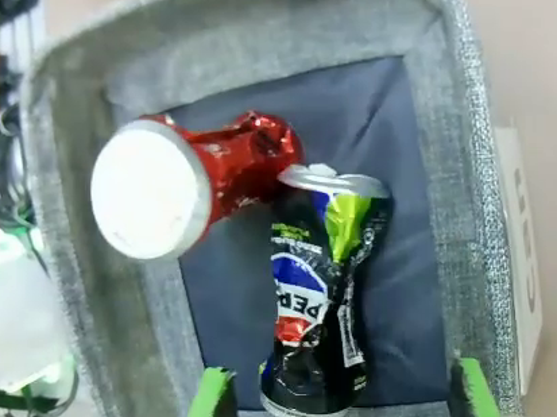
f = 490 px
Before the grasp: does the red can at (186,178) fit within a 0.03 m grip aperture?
No.
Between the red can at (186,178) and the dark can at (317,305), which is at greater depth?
The more distant is the dark can.
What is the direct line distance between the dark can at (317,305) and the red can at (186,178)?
approx 0.104 m
